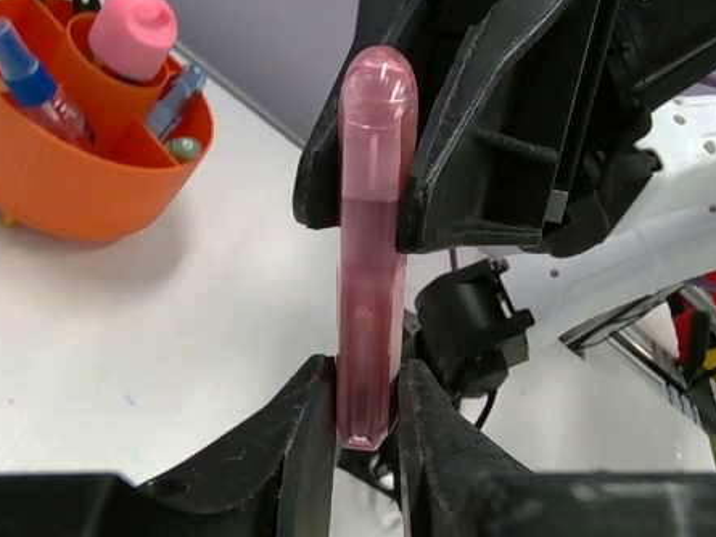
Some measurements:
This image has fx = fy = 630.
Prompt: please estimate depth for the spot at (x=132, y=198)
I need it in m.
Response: About 0.403 metres.

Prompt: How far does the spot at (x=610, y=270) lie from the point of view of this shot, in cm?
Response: About 43.8 centimetres.

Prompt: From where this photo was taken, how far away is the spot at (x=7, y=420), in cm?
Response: About 34.5 centimetres.

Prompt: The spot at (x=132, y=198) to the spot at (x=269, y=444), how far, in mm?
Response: About 344 millimetres.

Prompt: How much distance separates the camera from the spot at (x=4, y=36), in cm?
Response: About 32.3 centimetres.

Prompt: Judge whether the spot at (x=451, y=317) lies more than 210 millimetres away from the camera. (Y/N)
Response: Y.

